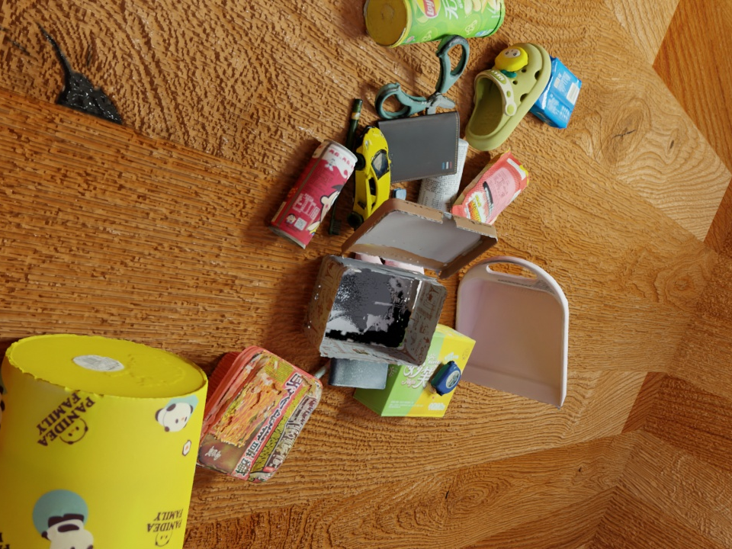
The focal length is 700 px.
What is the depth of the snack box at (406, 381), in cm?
121.1
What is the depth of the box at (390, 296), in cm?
96.3
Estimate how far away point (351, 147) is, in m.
0.93
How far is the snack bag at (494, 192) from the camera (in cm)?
114.2
